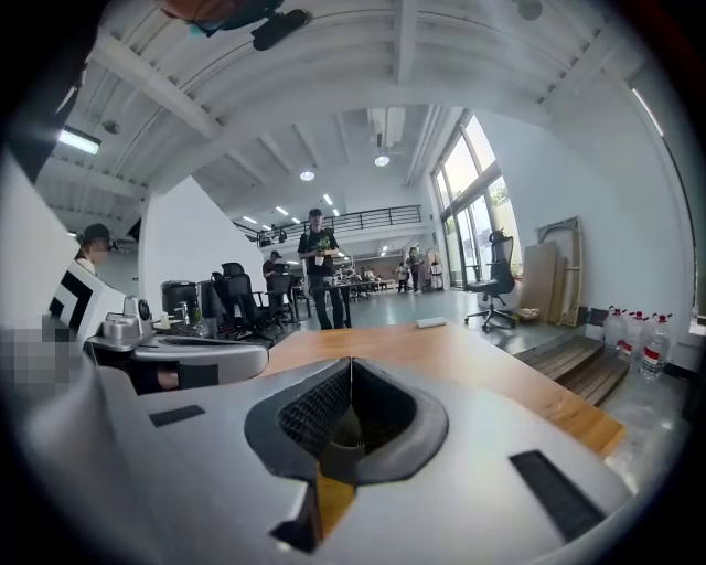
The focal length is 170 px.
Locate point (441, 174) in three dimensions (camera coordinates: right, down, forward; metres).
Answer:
(2.741, -3.292, 4.371)

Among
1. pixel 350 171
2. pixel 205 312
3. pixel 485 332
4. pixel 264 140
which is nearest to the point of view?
pixel 485 332

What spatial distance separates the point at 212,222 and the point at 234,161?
9.694 ft

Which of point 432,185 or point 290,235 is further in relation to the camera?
point 290,235

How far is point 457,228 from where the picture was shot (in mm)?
4060

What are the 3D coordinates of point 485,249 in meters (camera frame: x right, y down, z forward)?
(2.917, -0.663, 3.108)

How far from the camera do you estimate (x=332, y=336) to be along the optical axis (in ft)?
3.077

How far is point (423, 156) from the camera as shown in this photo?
439.1 cm

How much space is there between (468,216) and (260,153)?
6.772 m

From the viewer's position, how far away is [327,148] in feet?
16.056

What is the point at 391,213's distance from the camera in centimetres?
606.9

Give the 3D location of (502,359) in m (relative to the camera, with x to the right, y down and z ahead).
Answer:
(0.485, 0.260, 0.407)

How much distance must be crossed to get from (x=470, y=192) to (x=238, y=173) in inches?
296.71

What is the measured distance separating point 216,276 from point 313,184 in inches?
221.87

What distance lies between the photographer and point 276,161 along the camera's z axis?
16.724 feet

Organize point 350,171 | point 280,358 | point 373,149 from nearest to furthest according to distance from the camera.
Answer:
point 280,358 → point 373,149 → point 350,171

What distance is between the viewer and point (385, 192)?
6126 mm

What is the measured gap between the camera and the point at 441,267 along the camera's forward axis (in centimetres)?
472.1

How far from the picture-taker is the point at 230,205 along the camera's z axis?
621.6 centimetres

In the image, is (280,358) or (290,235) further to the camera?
(290,235)

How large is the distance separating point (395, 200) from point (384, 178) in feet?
3.410

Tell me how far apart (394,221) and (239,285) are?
5703 millimetres

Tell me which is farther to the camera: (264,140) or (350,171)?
(350,171)
